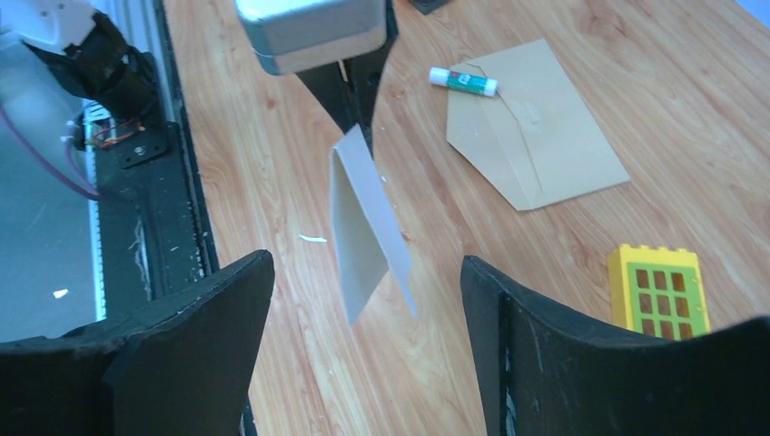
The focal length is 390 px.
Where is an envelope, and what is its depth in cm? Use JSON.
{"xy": [525, 133], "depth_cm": 45.0}
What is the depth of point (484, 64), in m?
0.498
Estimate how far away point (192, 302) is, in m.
0.094
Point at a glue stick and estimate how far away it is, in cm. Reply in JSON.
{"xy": [471, 84], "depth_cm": 46.9}
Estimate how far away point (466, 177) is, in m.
0.442
